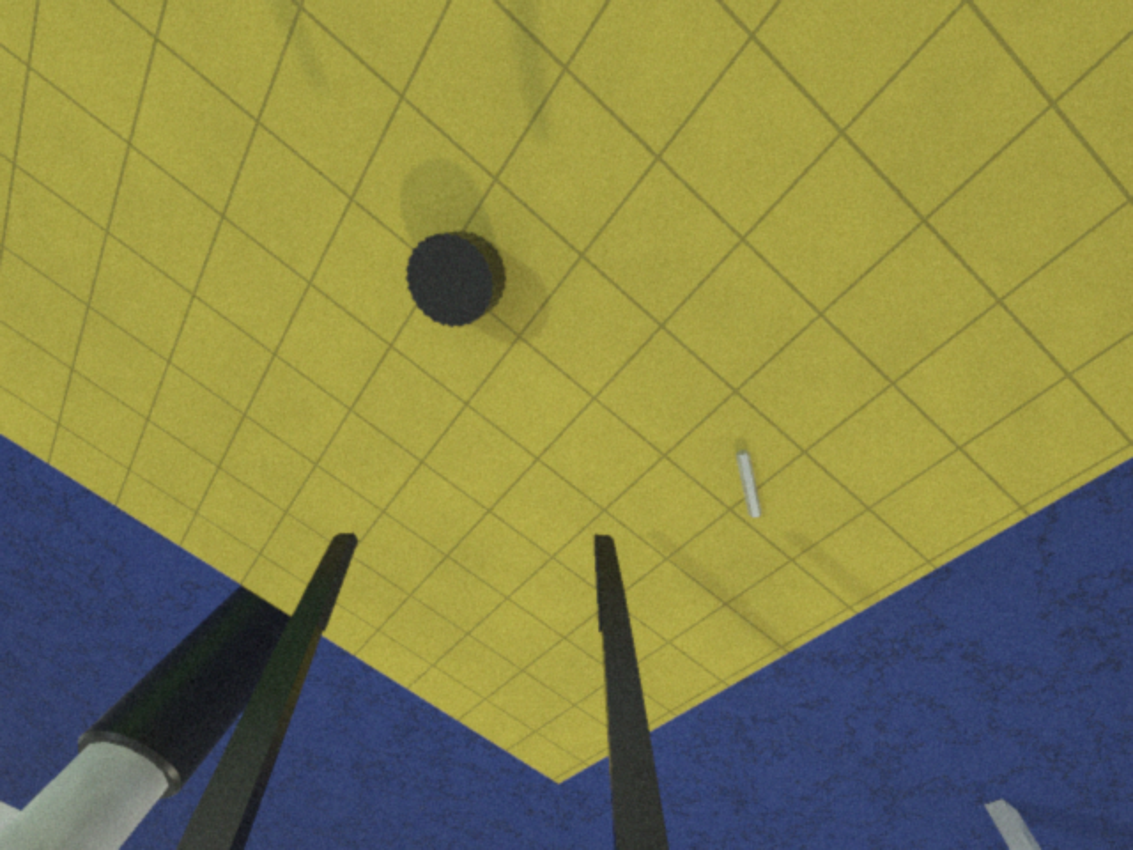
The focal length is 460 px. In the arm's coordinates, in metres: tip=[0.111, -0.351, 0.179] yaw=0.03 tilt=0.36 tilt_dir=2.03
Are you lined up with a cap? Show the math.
Cap: at (455, 277)
Going straight down, the gripper lands at: (537, 413)
Gap right in the picture ≈ -0.027 m
Gap up in the picture ≈ 0.061 m
Picture right, in the arm's axes = (cos(yaw), sin(yaw)) = (cos(0.03), sin(0.03)) = (1.000, 0.030)
Picture up, in the arm's axes = (-sin(yaw), cos(yaw)) = (-0.030, 1.000)
Move = gap right · picture right + gap up · picture up = -0.027 · (1.000, 0.030) + 0.061 · (-0.030, 1.000) = (-0.029, 0.060) m
Goal = tip + move = (0.111, -0.351) + (-0.029, 0.060) = (0.082, -0.291) m
Length of the move = √((-0.029)² + 0.060²) = 0.067 m
Lined up (within 0.02 m)? 0.067 ≥ 0.02, so no
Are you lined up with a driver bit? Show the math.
Driver bit: at (747, 482)
Going straight down, the gripper lands at: (537, 413)
Gap right in the picture ≈ 0.096 m
Gap up in the picture ≈ -0.024 m
Picture right, in the arm's axes = (cos(yaw), sin(yaw)) = (cos(0.03), sin(0.03)) = (1.000, 0.030)
Picture up, in the arm's axes = (-sin(yaw), cos(yaw)) = (-0.030, 1.000)
Move = gap right · picture right + gap up · picture up = 0.096 · (1.000, 0.030) + (-0.024) · (-0.030, 1.000) = (0.097, -0.021) m
Goal = tip + move = (0.111, -0.351) + (0.097, -0.021) = (0.208, -0.372) m
Length of the move = √(0.097² + (-0.021)²) = 0.099 m
Lined up (within 0.02 m)? 0.099 ≥ 0.02, so no
